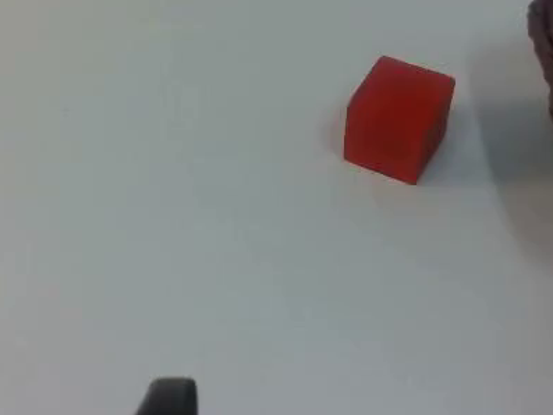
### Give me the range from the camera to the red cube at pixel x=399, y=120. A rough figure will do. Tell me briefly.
Around 498 mm.

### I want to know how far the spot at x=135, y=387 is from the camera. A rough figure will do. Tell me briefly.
439 mm or so.

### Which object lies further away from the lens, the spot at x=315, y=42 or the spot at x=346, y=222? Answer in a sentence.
The spot at x=315, y=42, it's more distant.

